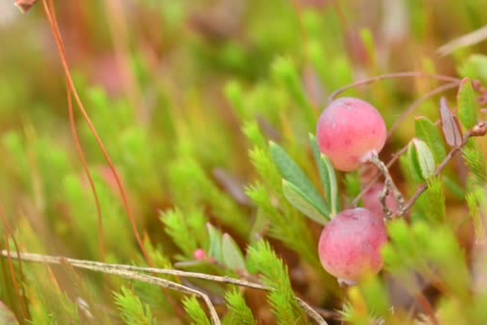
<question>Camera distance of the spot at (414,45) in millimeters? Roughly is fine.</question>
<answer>About 183 millimeters</answer>
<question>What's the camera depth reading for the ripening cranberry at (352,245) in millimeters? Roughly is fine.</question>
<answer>About 114 millimeters</answer>
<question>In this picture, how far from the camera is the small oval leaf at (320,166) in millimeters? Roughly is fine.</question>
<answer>About 128 millimeters</answer>
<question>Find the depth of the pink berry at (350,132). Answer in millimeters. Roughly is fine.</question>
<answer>About 119 millimeters</answer>
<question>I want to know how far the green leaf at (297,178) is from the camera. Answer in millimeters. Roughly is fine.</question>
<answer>About 131 millimeters</answer>
